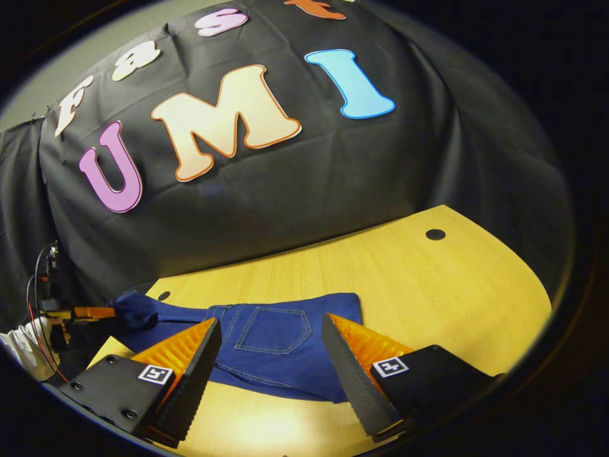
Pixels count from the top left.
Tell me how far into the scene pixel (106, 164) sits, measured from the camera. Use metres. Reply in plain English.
The range from the camera to pixel (106, 164) is 0.361 m.
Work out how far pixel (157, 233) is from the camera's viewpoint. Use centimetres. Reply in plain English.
Seen from the camera, pixel (157, 233) lies at a depth of 48.9 cm.
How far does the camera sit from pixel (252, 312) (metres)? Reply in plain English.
From the lens, pixel (252, 312) is about 0.336 m away.
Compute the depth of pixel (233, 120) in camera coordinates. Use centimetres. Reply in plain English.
The camera is separated from pixel (233, 120) by 40.2 cm.
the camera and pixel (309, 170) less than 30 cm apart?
no
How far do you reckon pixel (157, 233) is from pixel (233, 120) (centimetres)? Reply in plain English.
The distance from pixel (157, 233) to pixel (233, 120) is 42.7 cm.
